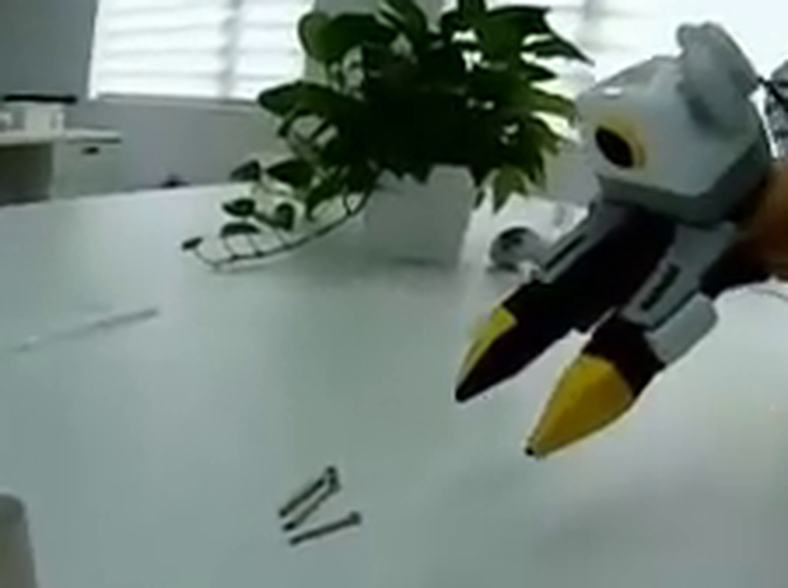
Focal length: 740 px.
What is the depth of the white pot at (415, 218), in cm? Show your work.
Actual size ~ 13.1 cm
Edge pixels: (365, 217), (471, 217)
Apparent size = 471 - 365 = 106 px
Depth = focal length * actual size / apparent size = 740 * 13.1 / 106 = 91.5 cm
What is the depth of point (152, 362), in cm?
49.3
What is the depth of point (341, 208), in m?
0.866
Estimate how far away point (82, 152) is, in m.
2.991
